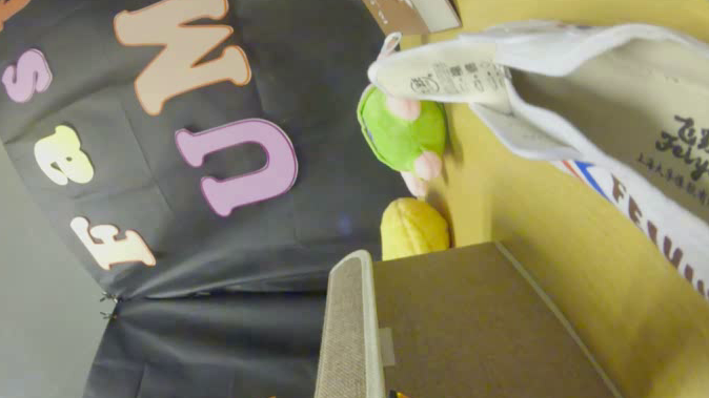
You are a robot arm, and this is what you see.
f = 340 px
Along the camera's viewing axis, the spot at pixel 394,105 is 41cm out.
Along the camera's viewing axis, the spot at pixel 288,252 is 114cm out.
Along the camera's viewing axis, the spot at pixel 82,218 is 105cm out.
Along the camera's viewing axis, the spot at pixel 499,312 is 22cm out.
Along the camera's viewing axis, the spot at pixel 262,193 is 103cm out.
